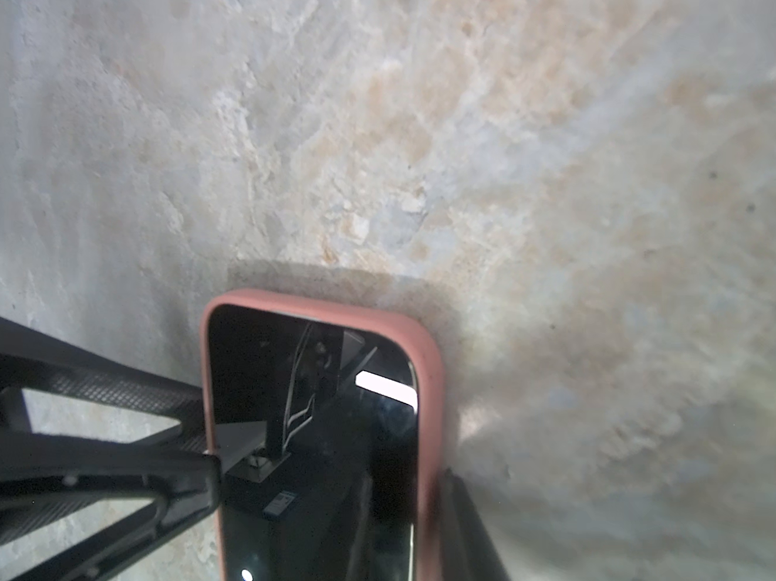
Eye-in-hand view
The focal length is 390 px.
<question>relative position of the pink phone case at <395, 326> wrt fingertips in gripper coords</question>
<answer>0.1 inches to the left, then 1.5 inches up, then 0.5 inches forward</answer>
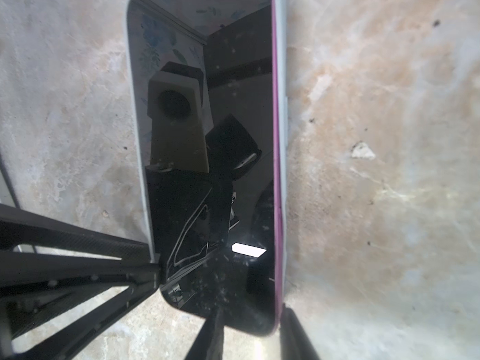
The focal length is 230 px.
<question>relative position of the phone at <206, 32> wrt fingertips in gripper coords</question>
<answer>0.7 inches to the left, then 3.9 inches up, then 2.2 inches forward</answer>
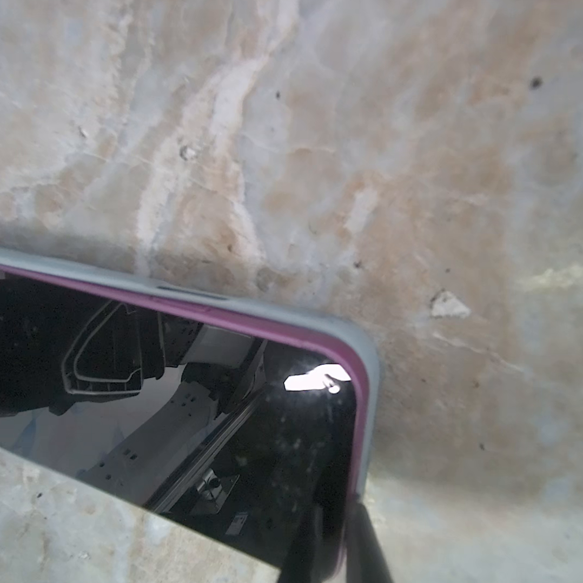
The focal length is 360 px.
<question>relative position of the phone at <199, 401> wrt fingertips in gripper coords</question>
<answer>1.4 inches to the left, then 0.8 inches up, then 0.8 inches forward</answer>
